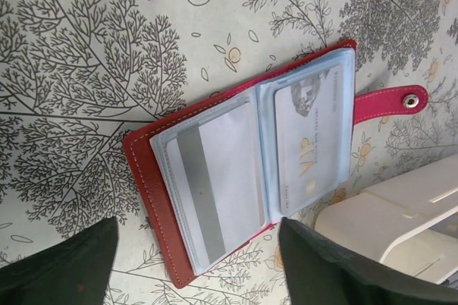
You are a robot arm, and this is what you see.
| the wallet at pixel column 239, row 158 lateral side | Right |
| gripper advance to level with the wallet at pixel column 239, row 158 | 1.7 inches |
